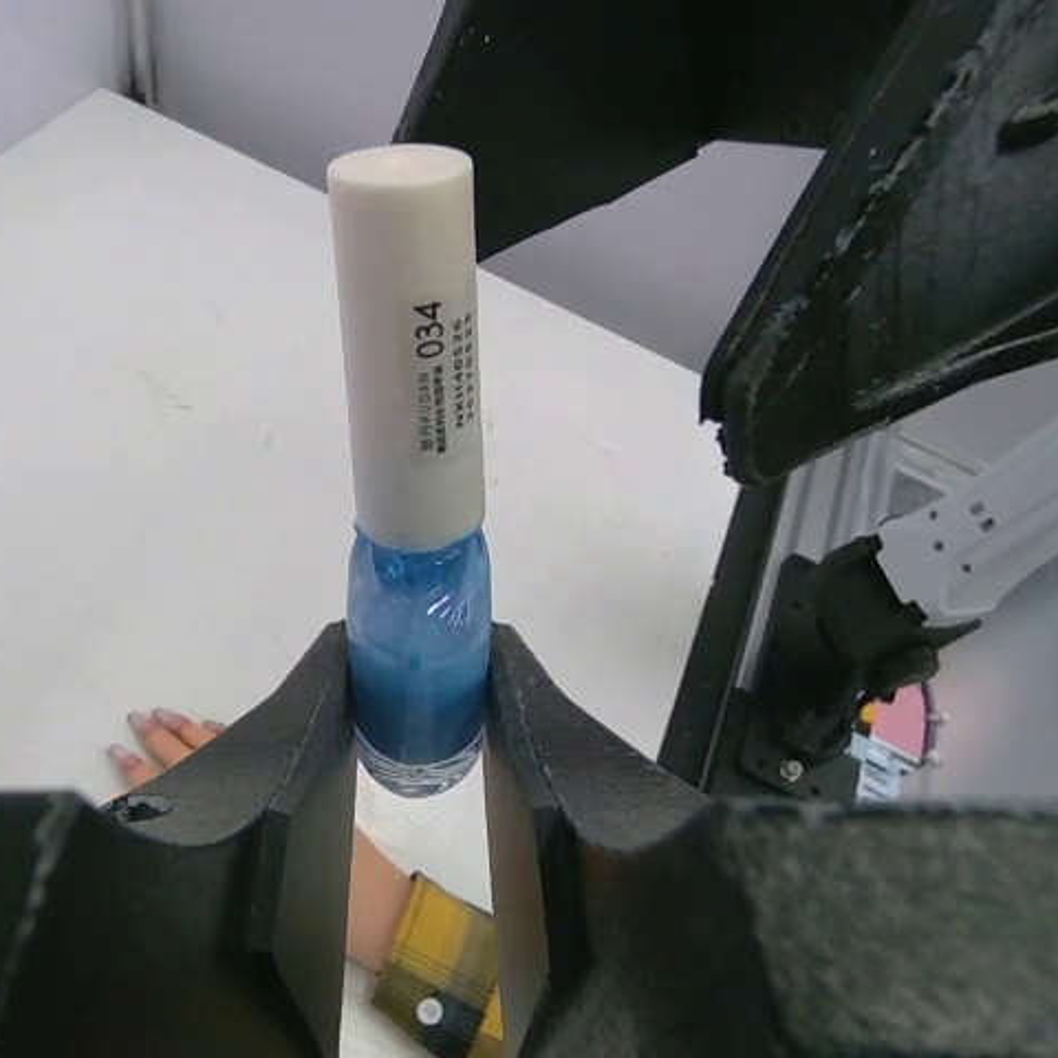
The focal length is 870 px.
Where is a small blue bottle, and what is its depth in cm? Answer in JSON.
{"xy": [400, 199], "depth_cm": 8.1}
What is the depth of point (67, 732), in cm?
50.2
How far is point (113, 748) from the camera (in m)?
0.497
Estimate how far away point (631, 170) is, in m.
0.158
